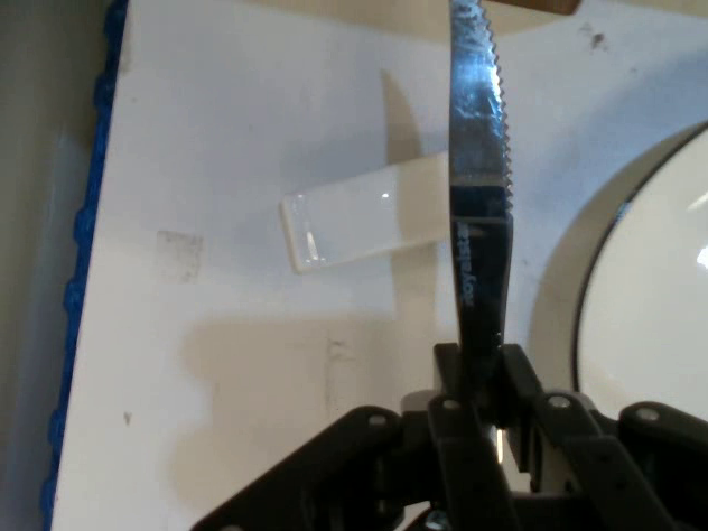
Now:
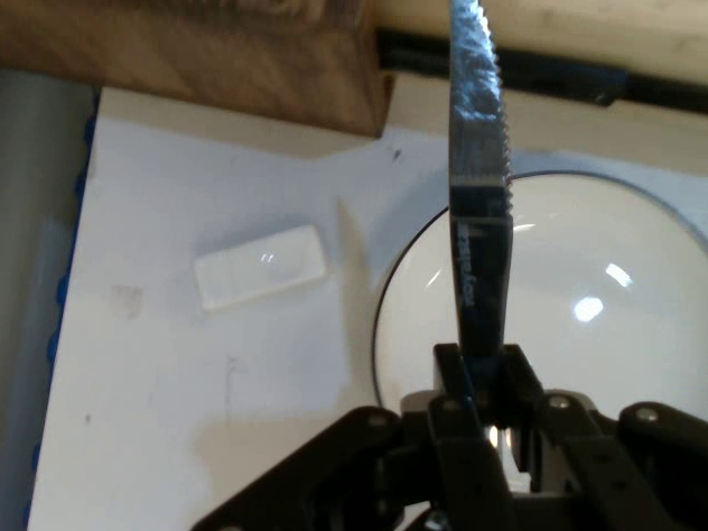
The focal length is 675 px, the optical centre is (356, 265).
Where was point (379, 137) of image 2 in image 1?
[571, 12]
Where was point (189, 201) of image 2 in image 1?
[271, 107]
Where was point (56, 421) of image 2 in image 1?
[81, 422]
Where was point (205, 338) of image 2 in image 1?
[295, 313]
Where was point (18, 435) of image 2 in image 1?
[31, 393]
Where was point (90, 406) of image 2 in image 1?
[129, 402]
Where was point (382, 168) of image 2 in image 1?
[572, 60]
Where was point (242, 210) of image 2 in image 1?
[350, 123]
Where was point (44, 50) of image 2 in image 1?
out of view
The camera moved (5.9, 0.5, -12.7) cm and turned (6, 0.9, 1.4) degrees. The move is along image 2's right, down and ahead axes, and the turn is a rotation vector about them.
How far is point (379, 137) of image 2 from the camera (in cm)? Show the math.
Match in image 1: (571, 12)
Lens distortion: small
Without the rotation = (571, 12) rotated by (-6, -0.9, -1.4) degrees = (547, 86)
Parallax in x = 547 - 379 = 168 px
Pixels from centre = 547 - 356 = 191 px
Depth = (focal length × move right - pixels from centre × move ahead) / parallax = (675 × 5.9 - 191 × (-12.7)) / 168 = (3982.5 - (-2425.7)) / 168 = 6408.2 / 168 = 38.1 cm
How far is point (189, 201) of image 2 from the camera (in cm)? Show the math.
Match in image 1: (271, 107)
Lens distortion: small
Without the rotation = (271, 107) rotated by (-6, -0.9, -1.4) degrees = (259, 182)
Parallax in x = 259 - 189 = 70 px
Pixels from centre = 259 - 356 = -97 px
Depth = (focal length × move right - pixels from centre × move ahead) / parallax = (675 × 5.9 - (-97) × (-12.7)) / 70 = (3982.5 - 1231.9) / 70 = 2750.6 / 70 = 39.3 cm
